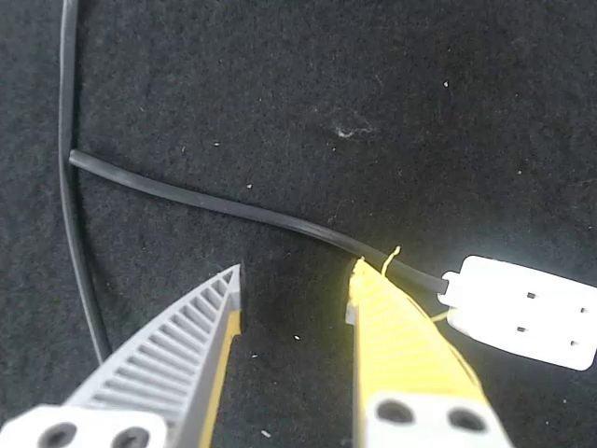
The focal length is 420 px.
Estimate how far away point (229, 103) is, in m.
0.146
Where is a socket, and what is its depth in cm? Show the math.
Pixel: (522, 313)
Edges: (509, 351), (531, 269)
Span in the image = √((531 - 509)² + (351 - 269)²) = 85 px
Physical span ≈ 2.9 cm
Distance = focal length × physical span / span in the image = 420 × 2.9 / 85 = 14.3 cm
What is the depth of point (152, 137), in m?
0.142
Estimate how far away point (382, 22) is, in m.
0.155
